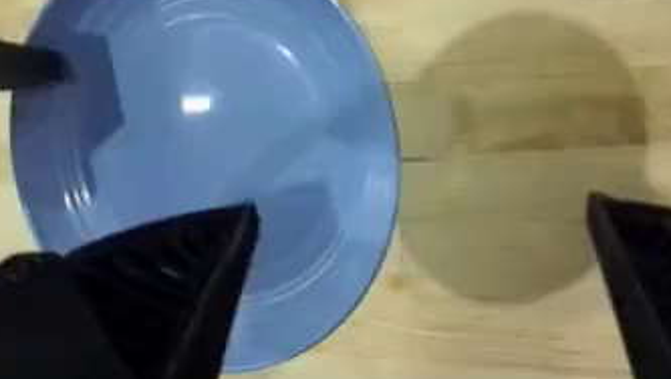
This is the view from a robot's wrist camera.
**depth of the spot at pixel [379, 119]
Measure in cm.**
26.4 cm

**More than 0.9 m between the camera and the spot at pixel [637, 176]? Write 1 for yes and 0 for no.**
0

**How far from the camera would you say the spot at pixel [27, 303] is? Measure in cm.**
15.3 cm

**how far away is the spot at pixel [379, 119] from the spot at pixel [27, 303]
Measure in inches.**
5.6 in

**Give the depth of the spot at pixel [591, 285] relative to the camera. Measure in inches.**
17.0 in

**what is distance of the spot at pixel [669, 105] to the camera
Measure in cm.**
41.0 cm

